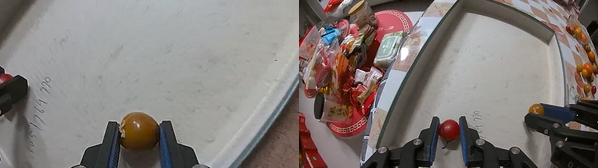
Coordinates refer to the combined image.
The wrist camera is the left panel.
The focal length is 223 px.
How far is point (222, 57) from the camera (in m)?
0.132
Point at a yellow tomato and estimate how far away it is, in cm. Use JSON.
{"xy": [140, 132], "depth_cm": 11.1}
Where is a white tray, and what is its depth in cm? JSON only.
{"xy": [239, 37], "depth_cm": 13.2}
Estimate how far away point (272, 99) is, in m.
0.108
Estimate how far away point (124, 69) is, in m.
0.144
